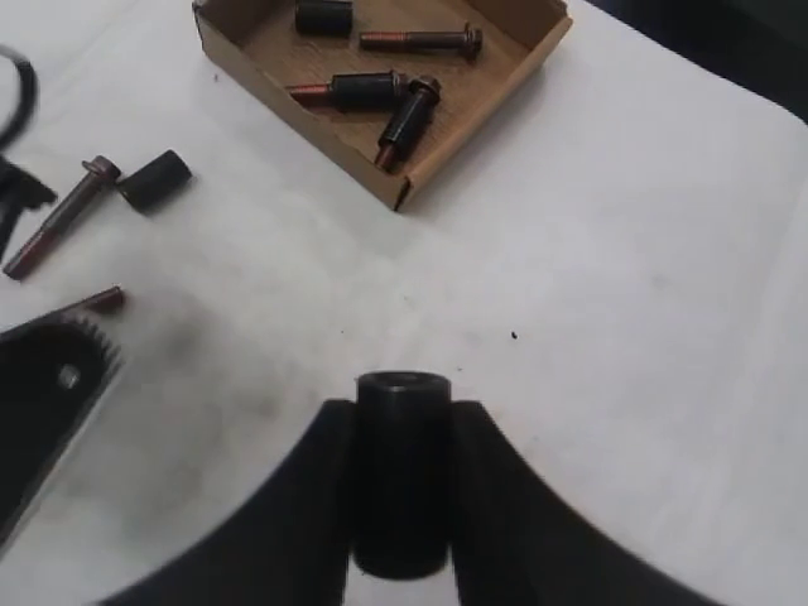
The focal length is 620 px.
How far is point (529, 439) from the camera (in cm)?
31.9
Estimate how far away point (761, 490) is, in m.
0.330
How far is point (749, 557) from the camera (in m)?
0.317
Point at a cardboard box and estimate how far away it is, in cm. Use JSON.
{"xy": [254, 75], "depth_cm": 33.4}
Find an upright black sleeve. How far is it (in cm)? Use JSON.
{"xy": [402, 485], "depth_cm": 10.4}
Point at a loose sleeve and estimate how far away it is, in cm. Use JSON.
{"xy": [155, 181], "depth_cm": 31.8}
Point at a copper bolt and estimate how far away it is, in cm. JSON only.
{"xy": [423, 42], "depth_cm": 37.9}
